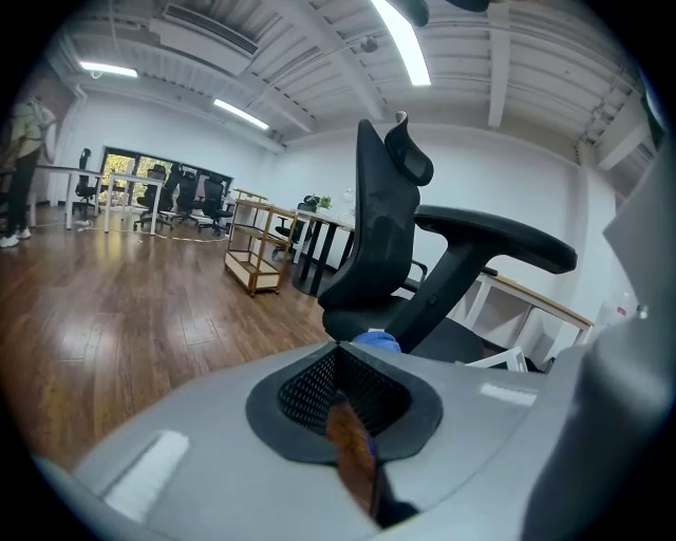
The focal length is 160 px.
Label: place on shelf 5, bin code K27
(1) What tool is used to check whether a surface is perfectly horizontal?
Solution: A spirit level
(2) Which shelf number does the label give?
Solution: The label gives shelf 5.
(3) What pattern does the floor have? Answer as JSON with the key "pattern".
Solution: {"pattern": "wood planks"}
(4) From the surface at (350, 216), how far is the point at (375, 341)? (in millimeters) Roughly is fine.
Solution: About 2465 millimeters
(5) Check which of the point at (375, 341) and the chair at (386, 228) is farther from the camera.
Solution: The chair
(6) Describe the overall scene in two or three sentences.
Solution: This is a fisheye view of a bright office-like room with a wood-look floor, white walls and long ceiling lights. A black office chair stands close by, with a wooden cart, desks and more black chairs farther back. A person stands at the far left, and the gripper fills the bottom of the view.
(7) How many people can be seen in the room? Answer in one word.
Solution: One
